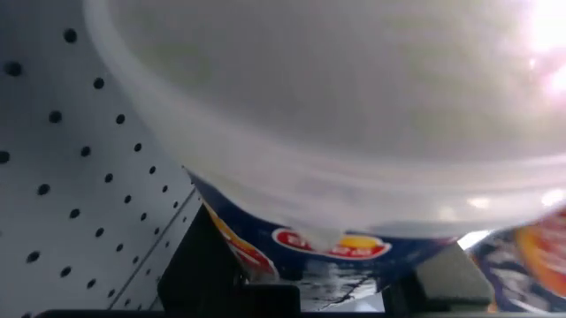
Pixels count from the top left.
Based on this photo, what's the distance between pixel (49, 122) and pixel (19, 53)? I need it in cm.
about 3.0cm

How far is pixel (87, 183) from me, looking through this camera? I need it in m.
about 0.159m

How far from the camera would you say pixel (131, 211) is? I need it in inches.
about 7.8in

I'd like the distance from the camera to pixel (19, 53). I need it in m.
about 0.114m

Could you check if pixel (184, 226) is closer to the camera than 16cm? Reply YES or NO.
NO

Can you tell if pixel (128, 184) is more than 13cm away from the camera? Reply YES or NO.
YES

